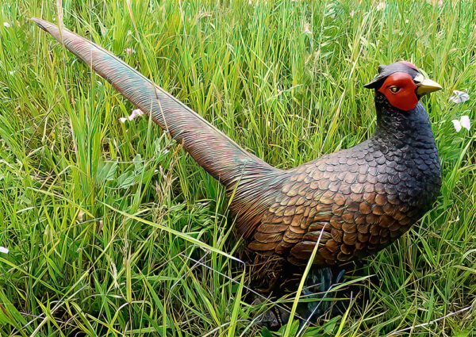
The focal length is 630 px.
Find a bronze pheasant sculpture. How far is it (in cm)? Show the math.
Location: (308, 189)
Edges: (35, 21), (431, 202)
Span in pixels = √((431 - 35)² + (202 - 21)²) = 435 px
Actual span ≈ 68.0 cm
Distance = focal length · actual span / span in pixels = 630 · 68.0 / 435 = 98.5 cm
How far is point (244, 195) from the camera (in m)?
1.07
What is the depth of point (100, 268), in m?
0.98
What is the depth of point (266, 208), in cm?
104.9
